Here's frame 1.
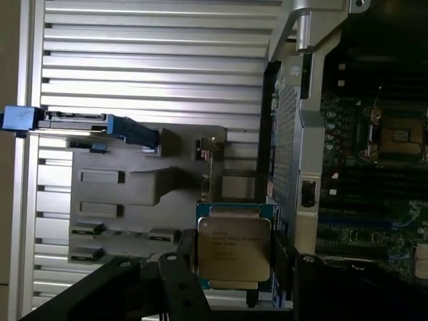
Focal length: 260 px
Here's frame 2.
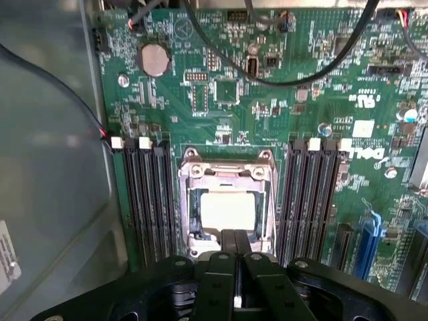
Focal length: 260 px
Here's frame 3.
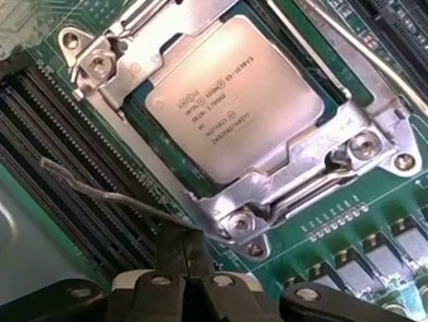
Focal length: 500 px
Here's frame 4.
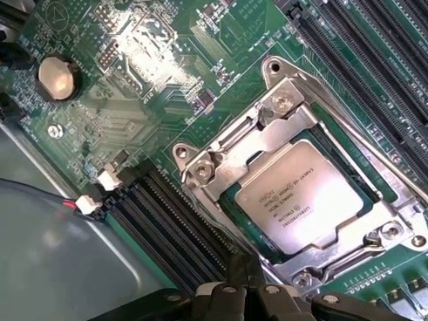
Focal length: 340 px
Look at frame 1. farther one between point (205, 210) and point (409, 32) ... point (409, 32)
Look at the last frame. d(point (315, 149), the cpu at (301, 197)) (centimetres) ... 2.2
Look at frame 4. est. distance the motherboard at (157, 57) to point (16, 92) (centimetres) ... 8.4
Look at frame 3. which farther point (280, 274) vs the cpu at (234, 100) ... point (280, 274)
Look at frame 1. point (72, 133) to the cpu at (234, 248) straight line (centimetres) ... 17.1
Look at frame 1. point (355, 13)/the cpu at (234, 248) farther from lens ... point (355, 13)
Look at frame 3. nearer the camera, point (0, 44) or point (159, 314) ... point (159, 314)
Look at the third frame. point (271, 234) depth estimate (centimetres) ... 17.7
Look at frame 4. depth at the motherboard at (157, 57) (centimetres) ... 15.4
